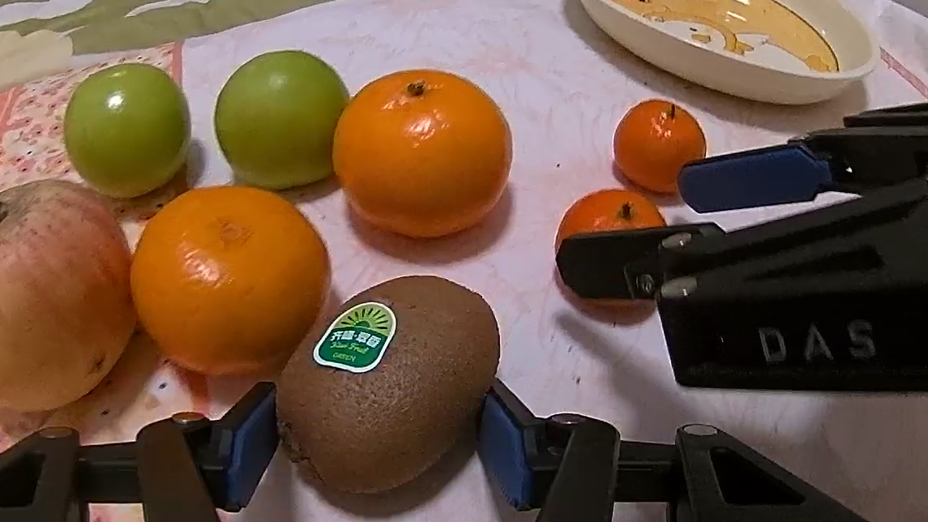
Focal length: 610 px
### Does the width of the kiwi exceed 5.9 cm? Return a boolean.
false

### Does the width of the orange seen at (229,274) exceed 3 cm? Return a boolean.
true

### Compute the norm of the vector from the apple seen at (126,117) to the kiwi seen at (374,402).
roughly 15.4 cm

### camera to the kiwi distance pls
roughly 12.6 cm

### Which is closer: the orange seen at (229,274), the apple seen at (126,117)?
the orange

### How long is the kiwi please?
roughly 6.0 cm

